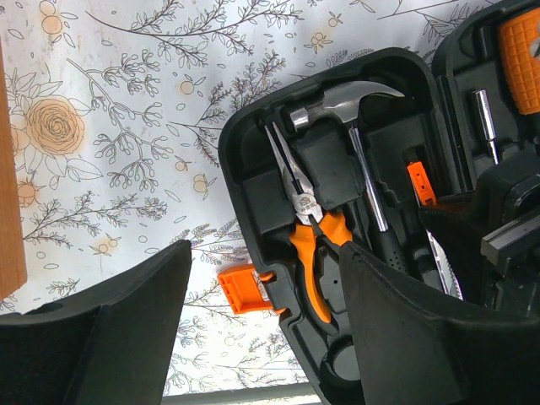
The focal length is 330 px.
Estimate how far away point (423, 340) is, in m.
0.07
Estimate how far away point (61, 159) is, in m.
0.23
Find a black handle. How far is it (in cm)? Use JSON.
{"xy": [385, 244], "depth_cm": 23.5}
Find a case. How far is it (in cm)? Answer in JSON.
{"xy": [428, 126], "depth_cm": 21.0}
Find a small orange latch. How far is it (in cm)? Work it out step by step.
Pixel: (237, 280)
Edge pixels: (233, 267), (253, 311)
Apparent span = sqrt((253 - 233)^2 + (311 - 267)^2) = 48 px
Actual span: about 3.9 cm
Distance = focal length * actual span / apparent span = 330 * 3.9 / 48 = 26.8 cm
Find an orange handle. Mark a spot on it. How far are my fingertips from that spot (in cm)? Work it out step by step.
Where the fingertips would meet: at (263, 247), depth: about 14.9 cm
Orange handle: at (332, 225), depth: about 22.3 cm
Ahead = object depth - fingertip depth = 22.3 - 14.9 = 7.4 cm
Right of the fingertips: about 4.5 cm
Down from the fingertips: about -0.6 cm
Total distance = sqrt(ahead^2 + right^2 + down^2) = sqrt(7.4^2 + 4.5^2 + (-0.6)^2) = 8.7 cm
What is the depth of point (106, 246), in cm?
24.8
